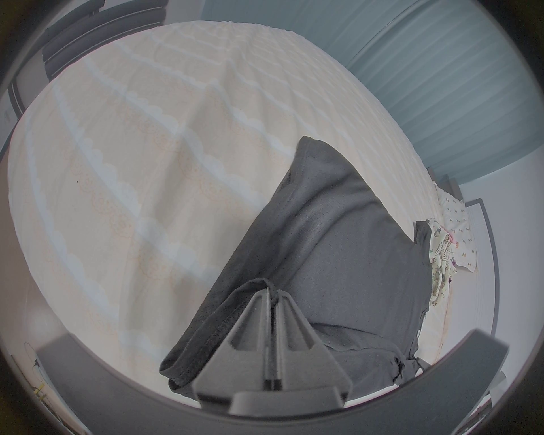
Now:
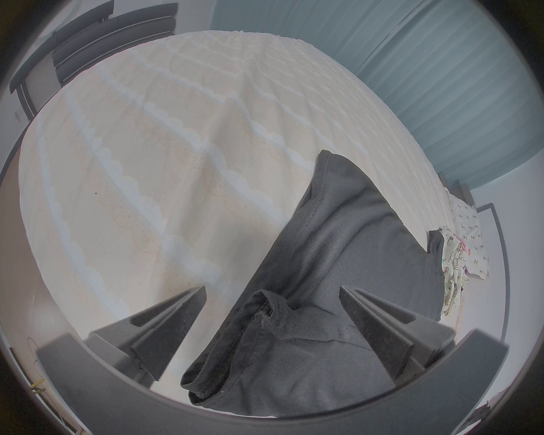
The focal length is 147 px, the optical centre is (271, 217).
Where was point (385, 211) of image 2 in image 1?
[369, 198]
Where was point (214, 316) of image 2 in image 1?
[189, 301]
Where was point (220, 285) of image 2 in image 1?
[195, 269]
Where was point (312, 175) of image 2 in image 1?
[292, 160]
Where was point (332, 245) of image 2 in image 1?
[311, 229]
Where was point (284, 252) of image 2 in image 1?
[260, 236]
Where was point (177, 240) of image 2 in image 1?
[152, 224]
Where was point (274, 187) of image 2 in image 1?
[251, 172]
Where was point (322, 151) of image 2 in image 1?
[303, 137]
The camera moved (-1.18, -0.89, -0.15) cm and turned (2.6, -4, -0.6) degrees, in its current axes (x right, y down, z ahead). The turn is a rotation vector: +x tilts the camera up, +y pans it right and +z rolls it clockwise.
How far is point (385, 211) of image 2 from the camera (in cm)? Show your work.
Match in image 1: (369, 198)
Lens distortion: too large to triangulate
Estimated depth ≈ 19.7 cm
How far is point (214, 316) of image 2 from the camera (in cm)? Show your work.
Match in image 1: (189, 301)
Lens distortion: too large to triangulate
Estimated depth ≈ 9.6 cm
